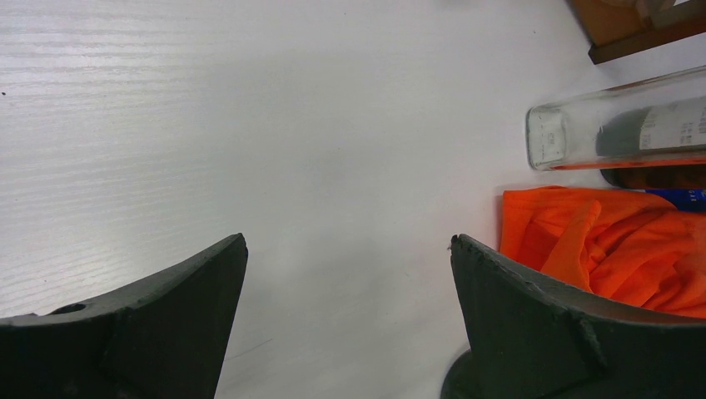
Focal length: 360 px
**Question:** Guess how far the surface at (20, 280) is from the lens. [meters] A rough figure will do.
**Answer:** 0.15

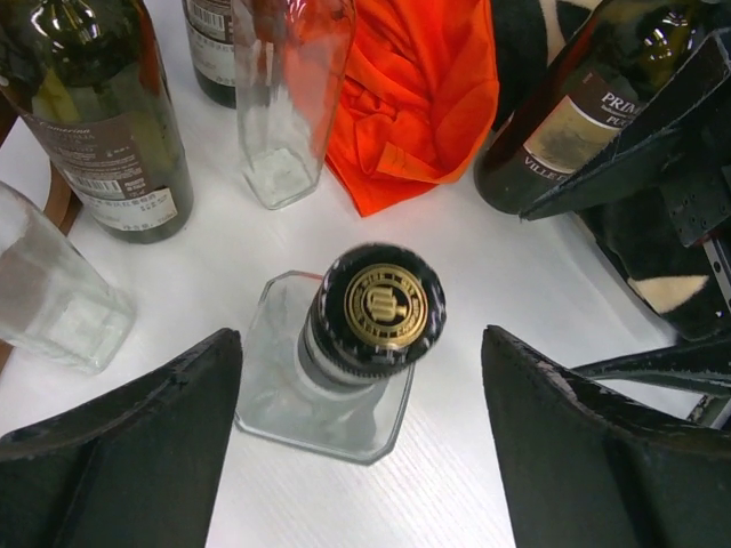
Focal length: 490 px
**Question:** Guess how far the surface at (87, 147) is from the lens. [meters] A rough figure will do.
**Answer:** 0.25

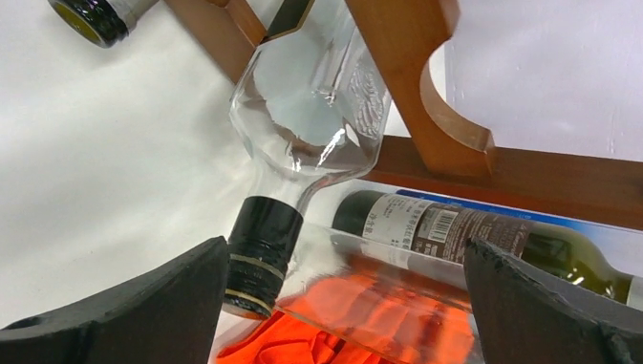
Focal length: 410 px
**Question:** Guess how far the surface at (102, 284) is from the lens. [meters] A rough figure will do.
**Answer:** 0.22

